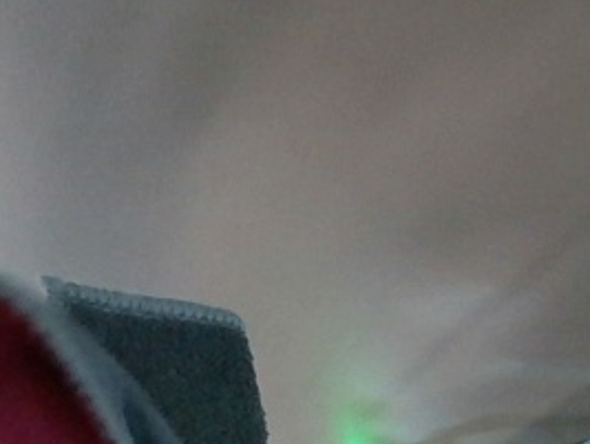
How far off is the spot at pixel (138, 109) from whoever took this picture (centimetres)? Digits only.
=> 42.3
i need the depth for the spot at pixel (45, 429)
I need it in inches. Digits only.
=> 5.8
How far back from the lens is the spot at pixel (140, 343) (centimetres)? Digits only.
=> 21.0
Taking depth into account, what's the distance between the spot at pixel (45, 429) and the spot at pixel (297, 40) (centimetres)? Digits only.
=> 29.9
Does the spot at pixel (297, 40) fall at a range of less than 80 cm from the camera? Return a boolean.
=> true
